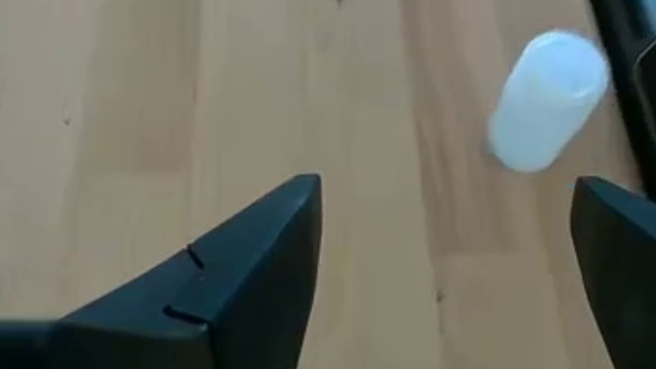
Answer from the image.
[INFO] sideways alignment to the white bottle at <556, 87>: Right 0.047 m
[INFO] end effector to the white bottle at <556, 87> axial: 0.107 m
